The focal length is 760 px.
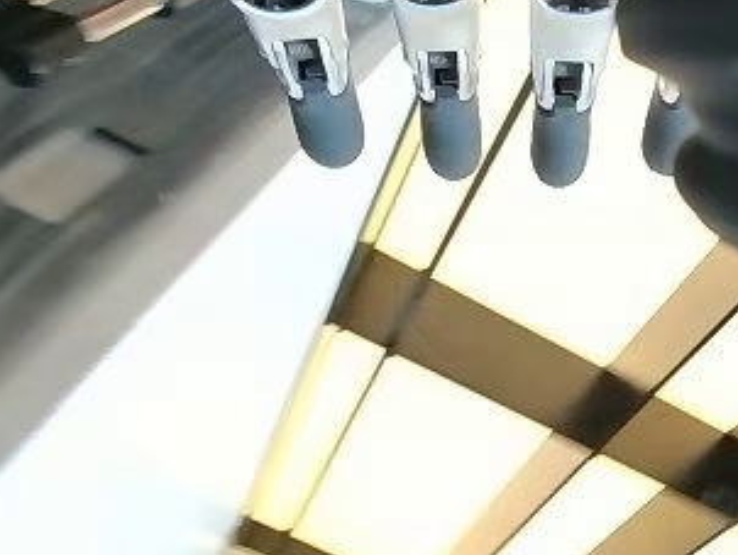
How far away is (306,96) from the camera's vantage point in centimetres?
16.4

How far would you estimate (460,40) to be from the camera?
0.513 ft

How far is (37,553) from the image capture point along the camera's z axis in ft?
0.73

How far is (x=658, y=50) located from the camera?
66 millimetres

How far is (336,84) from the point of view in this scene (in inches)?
6.41

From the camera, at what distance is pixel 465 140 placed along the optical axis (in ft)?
0.60

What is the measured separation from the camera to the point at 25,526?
0.654 ft
